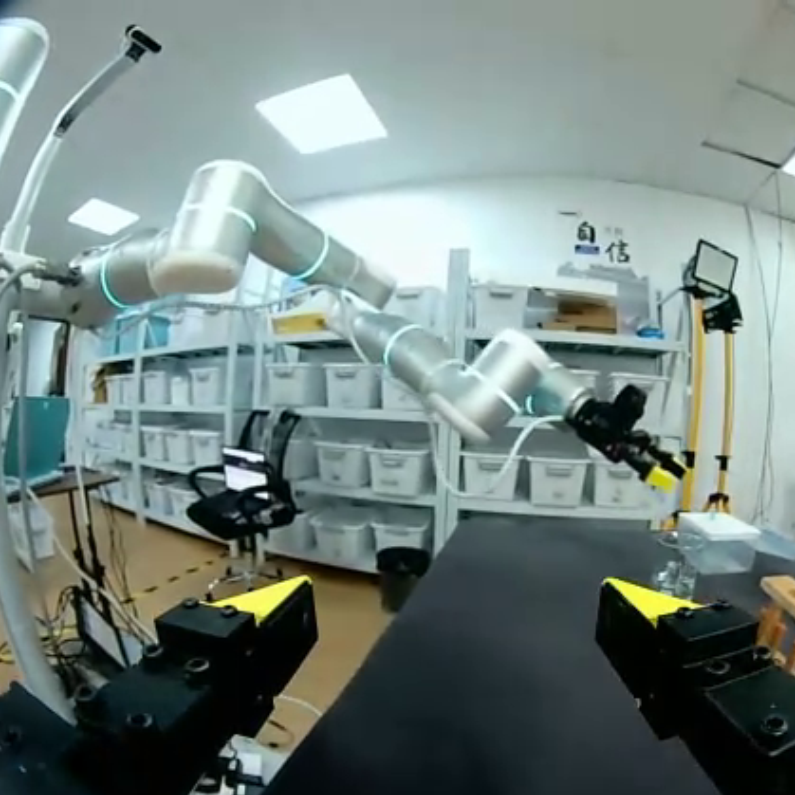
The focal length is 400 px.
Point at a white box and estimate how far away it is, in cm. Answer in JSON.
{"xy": [403, 473], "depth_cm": 194.8}
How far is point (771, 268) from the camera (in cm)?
198.4
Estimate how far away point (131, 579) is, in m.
1.598
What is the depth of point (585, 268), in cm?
226.0
